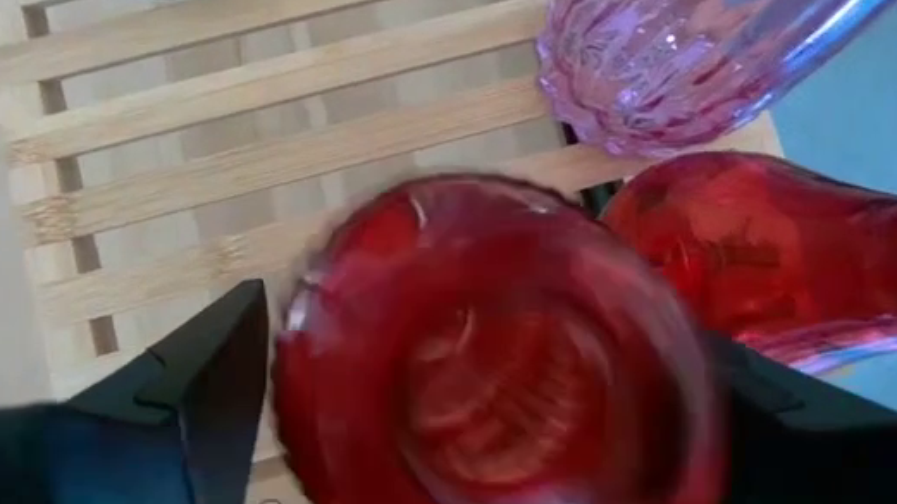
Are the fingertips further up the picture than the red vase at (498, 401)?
Yes
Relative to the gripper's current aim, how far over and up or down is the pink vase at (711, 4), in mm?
Right: 78 mm, up: 58 mm
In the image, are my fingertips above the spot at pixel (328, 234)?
No
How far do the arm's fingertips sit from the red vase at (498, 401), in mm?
Approx. 40 mm
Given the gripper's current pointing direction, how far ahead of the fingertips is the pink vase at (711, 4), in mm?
Approx. 58 mm
